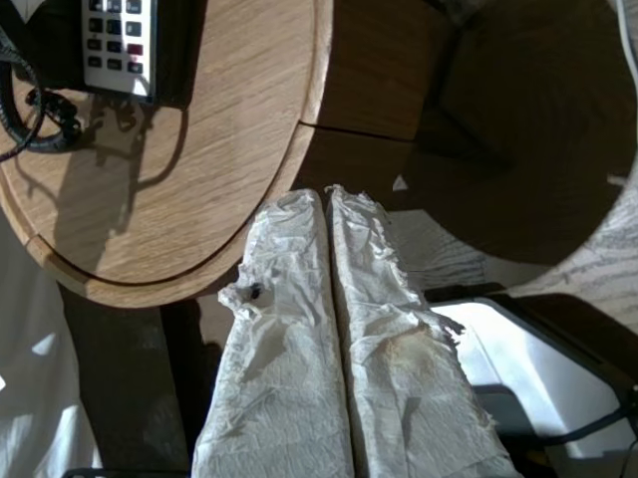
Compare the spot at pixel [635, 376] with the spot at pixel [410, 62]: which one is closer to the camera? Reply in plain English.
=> Between the spot at pixel [635, 376] and the spot at pixel [410, 62], the one more in the foreground is the spot at pixel [410, 62].
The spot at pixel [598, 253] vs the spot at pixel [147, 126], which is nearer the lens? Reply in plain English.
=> Comparing the spot at pixel [598, 253] and the spot at pixel [147, 126], the smaller distance from the camera belongs to the spot at pixel [147, 126].
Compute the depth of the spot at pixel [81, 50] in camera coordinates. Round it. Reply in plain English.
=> Seen from the camera, the spot at pixel [81, 50] lies at a depth of 48 cm.
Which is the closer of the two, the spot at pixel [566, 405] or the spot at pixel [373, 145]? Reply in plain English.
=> Between the spot at pixel [373, 145] and the spot at pixel [566, 405], the nearer to the camera turns out to be the spot at pixel [373, 145].
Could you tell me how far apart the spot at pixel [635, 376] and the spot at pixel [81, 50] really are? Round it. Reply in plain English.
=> Measured in 3D, the distance from the spot at pixel [635, 376] to the spot at pixel [81, 50] is 79 cm.
